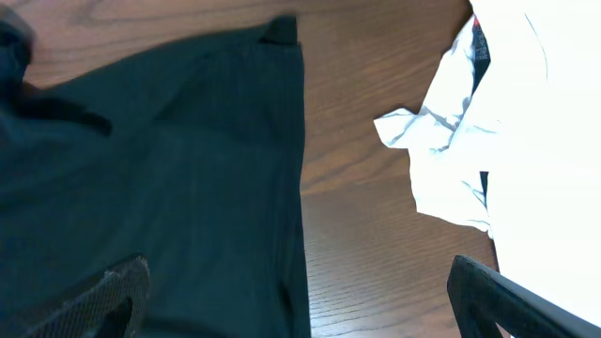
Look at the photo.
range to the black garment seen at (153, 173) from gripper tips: 29.8 centimeters
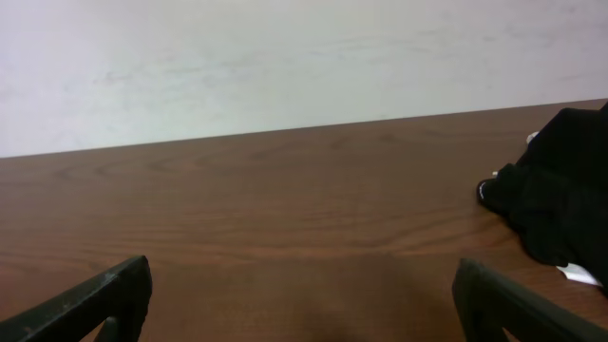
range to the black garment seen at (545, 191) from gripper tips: 31.4 centimeters
